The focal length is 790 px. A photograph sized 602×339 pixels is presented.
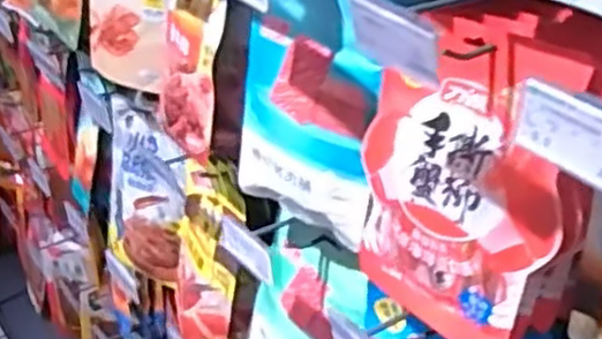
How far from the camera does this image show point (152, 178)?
1112 millimetres

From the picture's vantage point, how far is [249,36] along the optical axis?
2.501 ft

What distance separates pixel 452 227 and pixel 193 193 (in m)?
0.491

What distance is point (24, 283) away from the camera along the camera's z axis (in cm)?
196.9

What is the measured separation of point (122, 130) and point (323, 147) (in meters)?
0.484

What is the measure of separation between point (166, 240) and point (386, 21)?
70.0 centimetres

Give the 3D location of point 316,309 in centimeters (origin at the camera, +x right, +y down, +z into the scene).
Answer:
(1.8, 16.1, 90.5)

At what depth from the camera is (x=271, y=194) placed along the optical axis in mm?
820

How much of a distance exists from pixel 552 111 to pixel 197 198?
66.0 cm

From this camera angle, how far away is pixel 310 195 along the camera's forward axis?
0.771 m

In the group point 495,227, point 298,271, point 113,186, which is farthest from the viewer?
point 113,186

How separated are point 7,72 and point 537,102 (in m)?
1.508

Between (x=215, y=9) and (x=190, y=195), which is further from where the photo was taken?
(x=190, y=195)

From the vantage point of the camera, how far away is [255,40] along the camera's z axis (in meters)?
0.764

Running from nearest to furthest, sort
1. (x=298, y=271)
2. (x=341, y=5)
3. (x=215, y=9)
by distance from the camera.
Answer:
(x=341, y=5)
(x=215, y=9)
(x=298, y=271)

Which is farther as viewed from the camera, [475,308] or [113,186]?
[113,186]

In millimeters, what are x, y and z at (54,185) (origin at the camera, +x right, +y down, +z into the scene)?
(-427, 27, 1352)

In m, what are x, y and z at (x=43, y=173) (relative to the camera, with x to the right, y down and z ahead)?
(-0.477, 0.007, 1.441)

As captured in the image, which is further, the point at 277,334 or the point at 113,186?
the point at 113,186

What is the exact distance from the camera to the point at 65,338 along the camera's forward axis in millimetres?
1895

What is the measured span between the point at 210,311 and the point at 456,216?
0.464 meters

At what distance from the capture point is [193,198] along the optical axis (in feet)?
3.418

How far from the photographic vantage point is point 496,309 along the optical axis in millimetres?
638
